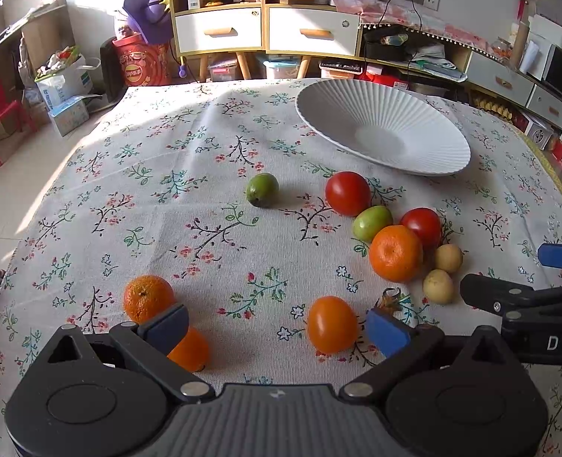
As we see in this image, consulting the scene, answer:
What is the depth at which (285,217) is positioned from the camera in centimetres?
23.1

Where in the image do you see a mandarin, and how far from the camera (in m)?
(148, 298), 0.157 m

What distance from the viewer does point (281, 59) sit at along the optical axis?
107.7 cm

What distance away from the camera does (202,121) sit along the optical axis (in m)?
0.326

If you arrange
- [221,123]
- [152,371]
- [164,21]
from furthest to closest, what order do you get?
[164,21] → [221,123] → [152,371]

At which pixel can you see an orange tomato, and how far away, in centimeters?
(332,324), 15.2 centimeters

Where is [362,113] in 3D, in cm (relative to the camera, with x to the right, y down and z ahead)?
(10.4, -14.9, 32.5)

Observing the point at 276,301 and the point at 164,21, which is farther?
the point at 164,21

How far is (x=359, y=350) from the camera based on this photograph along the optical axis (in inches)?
6.45

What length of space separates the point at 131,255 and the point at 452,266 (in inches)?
10.12

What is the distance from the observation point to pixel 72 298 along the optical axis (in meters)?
0.178

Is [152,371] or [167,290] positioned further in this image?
[167,290]

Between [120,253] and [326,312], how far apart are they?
0.573 ft

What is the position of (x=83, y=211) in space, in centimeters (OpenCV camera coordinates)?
(-20.5, -2.0, 23.5)

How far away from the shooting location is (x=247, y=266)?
0.204m

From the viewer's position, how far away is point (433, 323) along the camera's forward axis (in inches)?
6.77

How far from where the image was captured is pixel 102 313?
173 millimetres

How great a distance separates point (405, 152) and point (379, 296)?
0.183m

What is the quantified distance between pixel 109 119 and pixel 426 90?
1.269 meters
